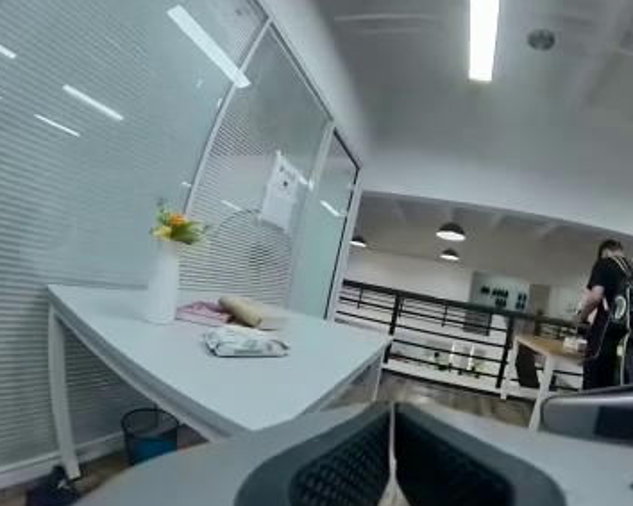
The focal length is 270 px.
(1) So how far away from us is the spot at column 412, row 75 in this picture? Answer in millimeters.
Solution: 2866 mm
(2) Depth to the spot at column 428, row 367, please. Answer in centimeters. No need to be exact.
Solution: 301 cm
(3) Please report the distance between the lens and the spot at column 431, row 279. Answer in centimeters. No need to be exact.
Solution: 405 cm
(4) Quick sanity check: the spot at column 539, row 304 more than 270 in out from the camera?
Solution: nope
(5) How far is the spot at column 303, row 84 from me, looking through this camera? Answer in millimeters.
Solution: 1955 mm
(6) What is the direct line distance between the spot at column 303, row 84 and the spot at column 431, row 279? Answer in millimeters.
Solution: 3365 mm
